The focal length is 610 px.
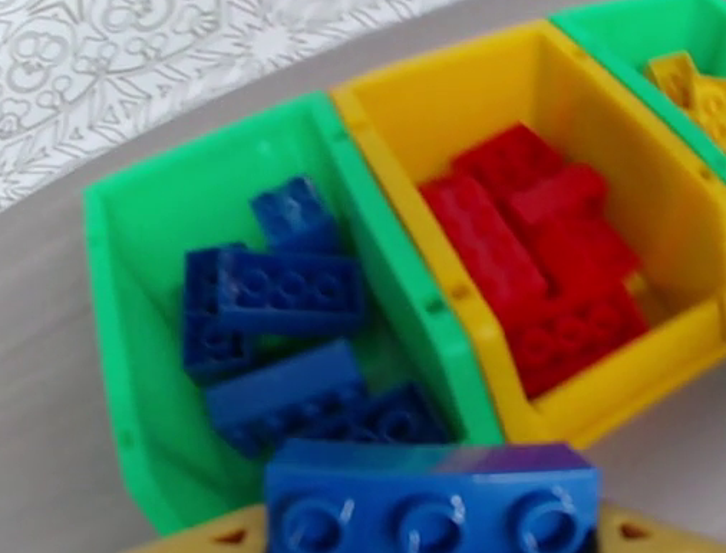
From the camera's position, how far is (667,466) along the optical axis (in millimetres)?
224

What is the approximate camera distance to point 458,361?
18.5 cm

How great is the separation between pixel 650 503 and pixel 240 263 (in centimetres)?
20.6

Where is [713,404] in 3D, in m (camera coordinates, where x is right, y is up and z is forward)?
(0.158, -0.061, 0.234)

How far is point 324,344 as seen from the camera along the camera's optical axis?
0.883ft

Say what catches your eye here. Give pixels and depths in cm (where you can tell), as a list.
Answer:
- legos (528, 240)
- containers (124, 305): 22.0 cm

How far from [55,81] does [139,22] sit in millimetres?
72

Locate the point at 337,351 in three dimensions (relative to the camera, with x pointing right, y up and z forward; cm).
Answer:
(-1.0, -2.9, 23.7)

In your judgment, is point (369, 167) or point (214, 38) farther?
point (214, 38)

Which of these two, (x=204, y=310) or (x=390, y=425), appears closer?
(x=390, y=425)

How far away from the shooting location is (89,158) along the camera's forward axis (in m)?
0.411

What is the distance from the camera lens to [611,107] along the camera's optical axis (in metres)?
0.242

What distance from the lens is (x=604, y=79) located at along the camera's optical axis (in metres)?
0.244

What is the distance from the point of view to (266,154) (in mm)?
264

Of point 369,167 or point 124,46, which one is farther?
point 124,46

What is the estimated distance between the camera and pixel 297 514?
76 mm

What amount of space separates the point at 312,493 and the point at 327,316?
17.6 cm

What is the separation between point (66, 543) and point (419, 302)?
20.8cm
